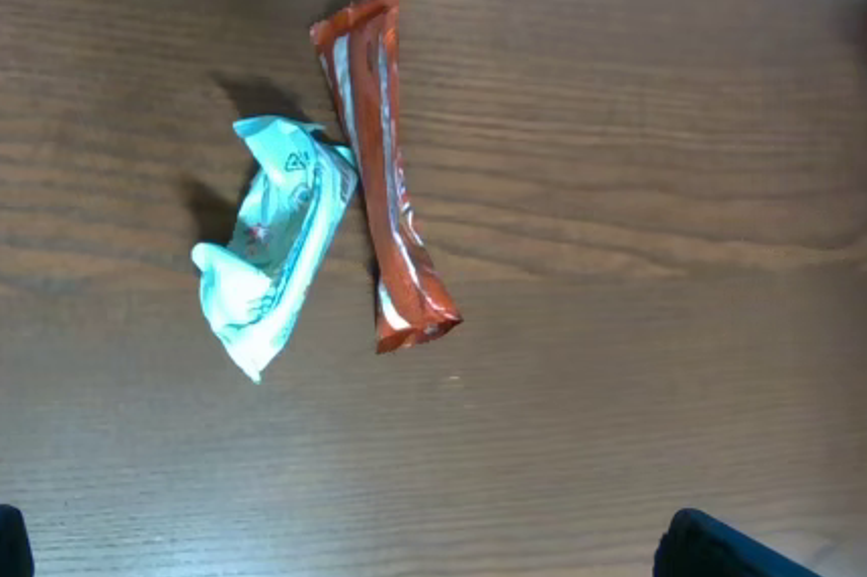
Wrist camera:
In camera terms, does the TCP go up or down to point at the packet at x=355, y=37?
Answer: Up.
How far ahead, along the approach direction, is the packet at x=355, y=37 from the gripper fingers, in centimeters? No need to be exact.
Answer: 27 centimeters.
